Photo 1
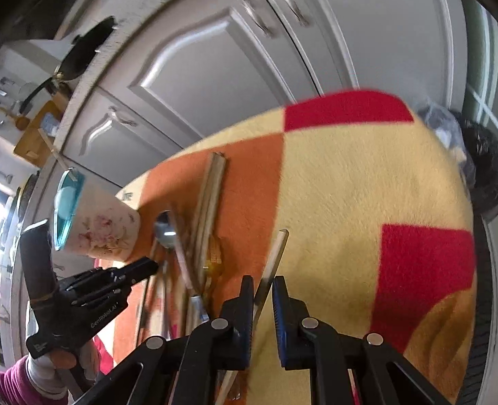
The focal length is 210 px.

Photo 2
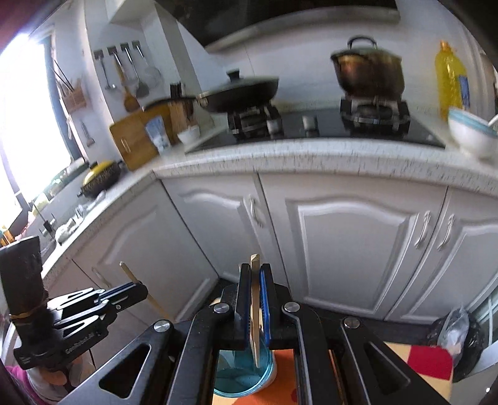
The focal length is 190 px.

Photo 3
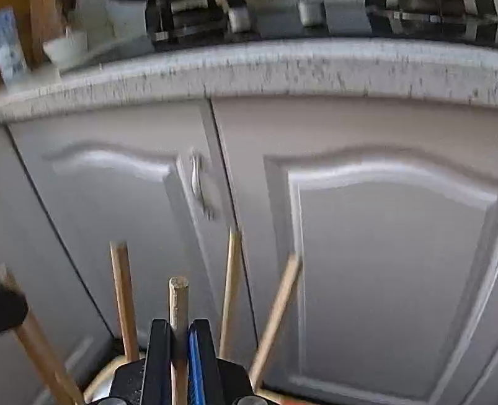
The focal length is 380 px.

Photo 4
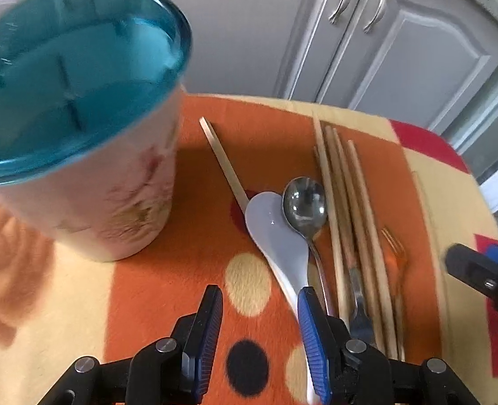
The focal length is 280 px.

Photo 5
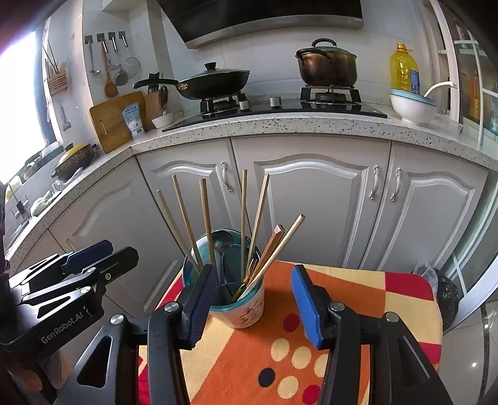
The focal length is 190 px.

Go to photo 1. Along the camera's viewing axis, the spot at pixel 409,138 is 13 cm out.
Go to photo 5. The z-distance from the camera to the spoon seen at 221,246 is 30 cm.
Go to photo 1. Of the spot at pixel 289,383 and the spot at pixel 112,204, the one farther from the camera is the spot at pixel 112,204.
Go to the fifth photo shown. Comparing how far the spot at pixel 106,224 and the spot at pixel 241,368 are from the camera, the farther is the spot at pixel 106,224.
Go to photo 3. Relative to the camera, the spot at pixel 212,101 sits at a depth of 45 cm.
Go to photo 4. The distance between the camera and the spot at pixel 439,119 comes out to 62 cm.
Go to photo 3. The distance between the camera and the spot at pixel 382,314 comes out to 55 cm.
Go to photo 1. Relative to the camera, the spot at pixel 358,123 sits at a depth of 16 cm.
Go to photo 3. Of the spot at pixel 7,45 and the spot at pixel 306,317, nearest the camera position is the spot at pixel 306,317.
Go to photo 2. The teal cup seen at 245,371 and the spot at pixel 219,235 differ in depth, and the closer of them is the teal cup seen at 245,371.
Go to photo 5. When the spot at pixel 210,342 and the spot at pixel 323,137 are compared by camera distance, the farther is the spot at pixel 323,137.
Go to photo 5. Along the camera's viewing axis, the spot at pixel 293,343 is 27 cm out.
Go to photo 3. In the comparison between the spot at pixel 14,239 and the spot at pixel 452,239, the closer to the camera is the spot at pixel 452,239.
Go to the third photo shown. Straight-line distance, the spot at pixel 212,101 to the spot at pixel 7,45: 68 cm.
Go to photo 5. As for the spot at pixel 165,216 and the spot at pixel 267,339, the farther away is the spot at pixel 165,216.
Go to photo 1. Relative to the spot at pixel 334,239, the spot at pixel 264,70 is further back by 27 cm.
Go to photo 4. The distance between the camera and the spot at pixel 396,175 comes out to 25 cm.
